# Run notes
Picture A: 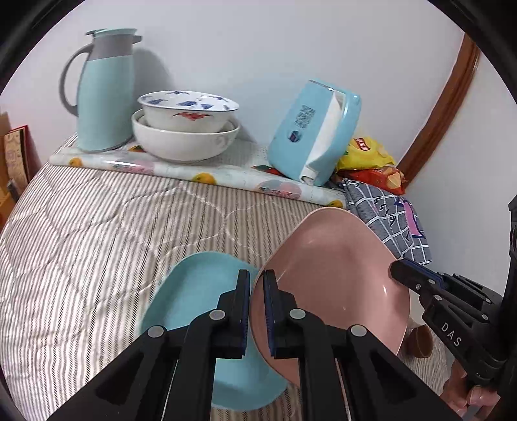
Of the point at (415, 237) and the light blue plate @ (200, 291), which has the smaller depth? Looks like the light blue plate @ (200, 291).
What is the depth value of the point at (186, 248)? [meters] 0.229 meters from the camera.
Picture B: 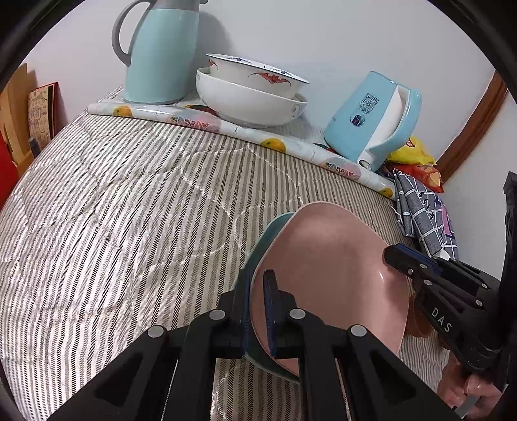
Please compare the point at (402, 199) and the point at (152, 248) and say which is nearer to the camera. the point at (152, 248)
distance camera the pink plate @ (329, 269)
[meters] Roughly 0.158 meters from the viewpoint.
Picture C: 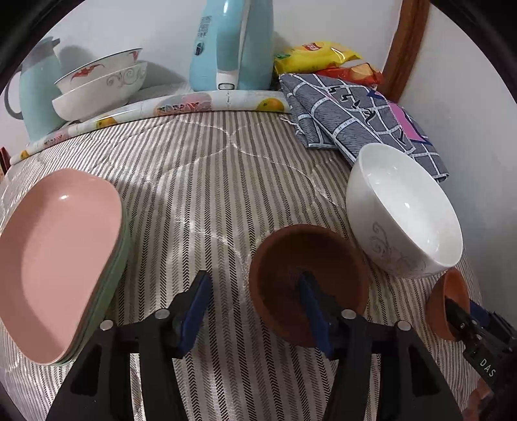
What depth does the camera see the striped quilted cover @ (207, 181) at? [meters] Estimated at 0.170 meters.
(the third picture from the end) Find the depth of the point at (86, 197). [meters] About 0.215 meters.
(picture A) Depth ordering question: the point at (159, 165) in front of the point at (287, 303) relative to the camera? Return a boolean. false
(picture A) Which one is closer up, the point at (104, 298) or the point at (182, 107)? Looks like the point at (104, 298).
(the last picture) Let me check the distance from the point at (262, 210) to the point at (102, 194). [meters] 0.125 meters
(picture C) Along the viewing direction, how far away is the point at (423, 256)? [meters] About 0.083 meters.
